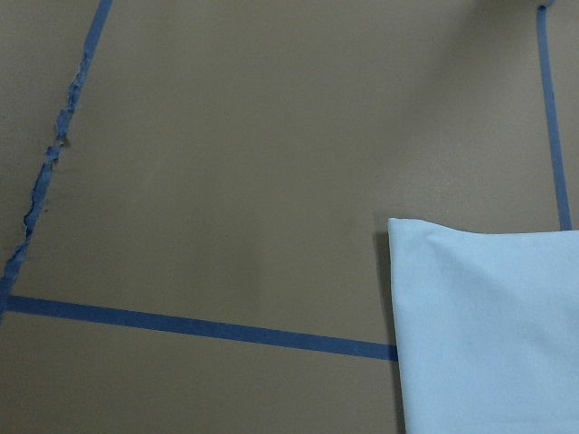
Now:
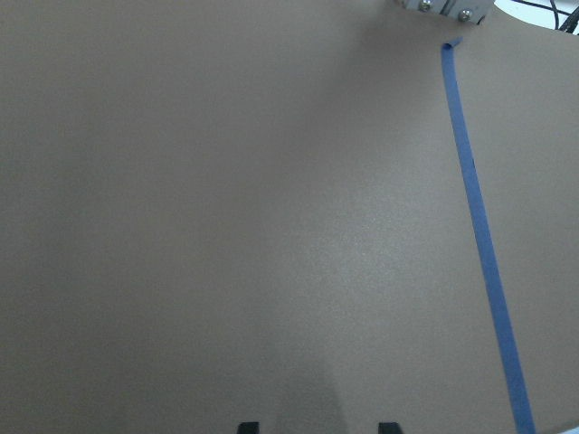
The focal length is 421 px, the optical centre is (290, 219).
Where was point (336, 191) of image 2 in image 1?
[459, 111]
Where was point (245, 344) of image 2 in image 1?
[410, 192]
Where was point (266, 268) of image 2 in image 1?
[419, 154]
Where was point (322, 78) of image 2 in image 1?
[450, 34]
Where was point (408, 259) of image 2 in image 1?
[504, 154]
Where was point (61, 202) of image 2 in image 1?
[305, 112]
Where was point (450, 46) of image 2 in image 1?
[544, 7]
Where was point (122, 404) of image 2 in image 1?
[351, 215]
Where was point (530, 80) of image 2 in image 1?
out of view
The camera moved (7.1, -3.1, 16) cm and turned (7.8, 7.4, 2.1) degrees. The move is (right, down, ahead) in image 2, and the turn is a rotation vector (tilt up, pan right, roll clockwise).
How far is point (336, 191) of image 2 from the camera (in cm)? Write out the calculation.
Match in image 1: (459, 111)
Lens distortion: small
With the camera's turn undone = (459, 111) rotated by (-7.8, -7.4, -2.1) degrees = (393, 169)
Disparity in x = 393 - 336 = 57 px
Pixels from centre = 393 - 290 = 103 px
Depth = (focal length * move right - pixels from centre * move ahead) / disparity = (421 * 7.1 - 103 * 16) / 57 = (2989.1 - 1648) / 57 = 1341.1 / 57 = 23.5 cm
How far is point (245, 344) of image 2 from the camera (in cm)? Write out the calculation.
Match in image 1: (410, 192)
Lens distortion: small
With the camera's turn undone = (410, 192) rotated by (-7.8, -7.4, -2.1) degrees = (353, 246)
Disparity in x = 353 - 245 = 108 px
Pixels from centre = 353 - 290 = 63 px
Depth = (focal length * move right - pixels from centre * move ahead) / disparity = (421 * 7.1 - 63 * 16) / 108 = (2989.1 - 1008) / 108 = 1981.1 / 108 = 18.3 cm
